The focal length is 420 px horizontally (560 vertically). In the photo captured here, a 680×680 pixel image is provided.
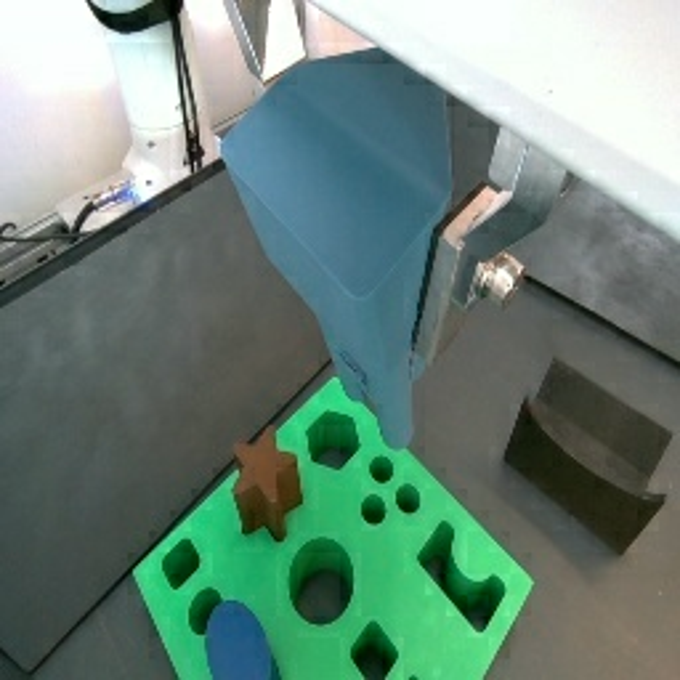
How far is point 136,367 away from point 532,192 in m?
0.390

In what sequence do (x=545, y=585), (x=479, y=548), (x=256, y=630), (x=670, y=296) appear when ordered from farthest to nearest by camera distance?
(x=670, y=296), (x=545, y=585), (x=479, y=548), (x=256, y=630)

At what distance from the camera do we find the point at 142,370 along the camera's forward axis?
40.6 cm

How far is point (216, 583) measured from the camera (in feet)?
1.098

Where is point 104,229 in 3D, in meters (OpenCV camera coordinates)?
(-0.239, -0.090, 0.435)

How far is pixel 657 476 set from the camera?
424mm

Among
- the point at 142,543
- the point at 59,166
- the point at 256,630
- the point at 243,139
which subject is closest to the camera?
the point at 243,139

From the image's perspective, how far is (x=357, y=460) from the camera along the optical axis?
391mm

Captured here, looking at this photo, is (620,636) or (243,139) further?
(620,636)

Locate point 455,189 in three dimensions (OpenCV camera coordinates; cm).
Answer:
(19.3, -18.0, 64.9)

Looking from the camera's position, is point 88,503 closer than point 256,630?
No

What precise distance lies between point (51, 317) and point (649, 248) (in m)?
0.671

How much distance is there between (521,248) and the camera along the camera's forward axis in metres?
0.597

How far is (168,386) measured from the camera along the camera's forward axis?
41.8 cm

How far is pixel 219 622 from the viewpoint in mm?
270

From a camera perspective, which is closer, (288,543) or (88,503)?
(288,543)

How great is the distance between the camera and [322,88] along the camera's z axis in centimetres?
13.6

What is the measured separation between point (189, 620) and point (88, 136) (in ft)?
2.394

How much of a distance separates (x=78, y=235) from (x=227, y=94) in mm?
483

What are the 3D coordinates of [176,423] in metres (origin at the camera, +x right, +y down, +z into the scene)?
(-0.157, 0.061, 0.420)

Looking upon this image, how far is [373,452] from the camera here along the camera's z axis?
0.395m

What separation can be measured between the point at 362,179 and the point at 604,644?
0.385 metres

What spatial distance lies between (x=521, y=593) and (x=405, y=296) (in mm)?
279
